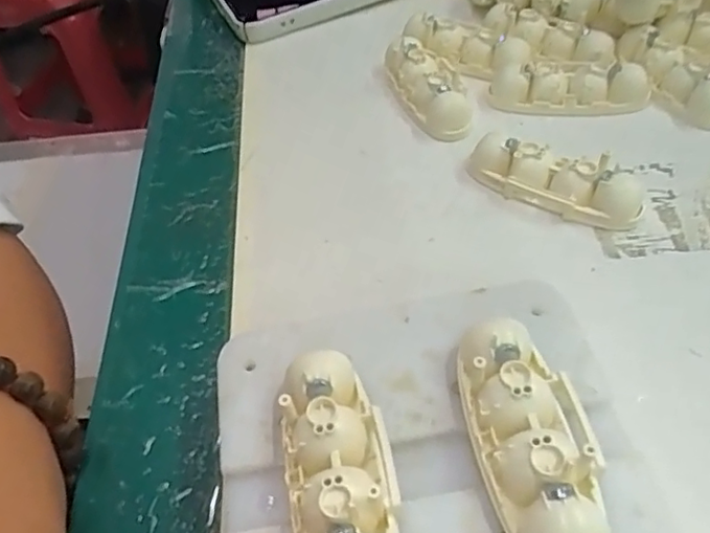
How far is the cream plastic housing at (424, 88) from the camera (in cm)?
27.7
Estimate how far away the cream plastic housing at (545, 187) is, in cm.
23.2
